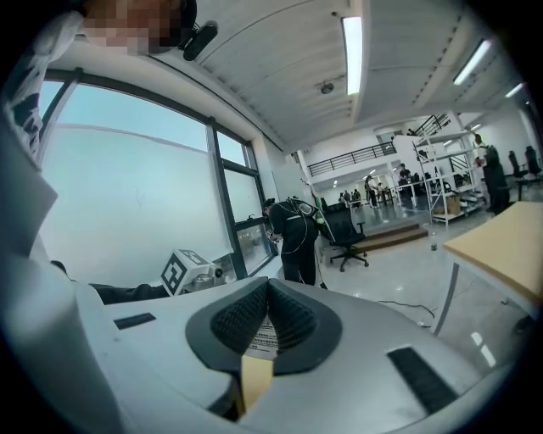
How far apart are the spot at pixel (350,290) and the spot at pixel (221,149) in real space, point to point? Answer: Around 2.52 m, point to point.
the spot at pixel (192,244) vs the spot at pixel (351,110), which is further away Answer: It would be the spot at pixel (351,110).
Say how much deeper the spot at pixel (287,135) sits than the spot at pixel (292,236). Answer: The spot at pixel (287,135) is farther by 1.57 m.
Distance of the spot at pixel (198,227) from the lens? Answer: Depth: 1.13 m.
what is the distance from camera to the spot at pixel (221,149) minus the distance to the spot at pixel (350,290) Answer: Roughly 0.43 m farther from the camera.
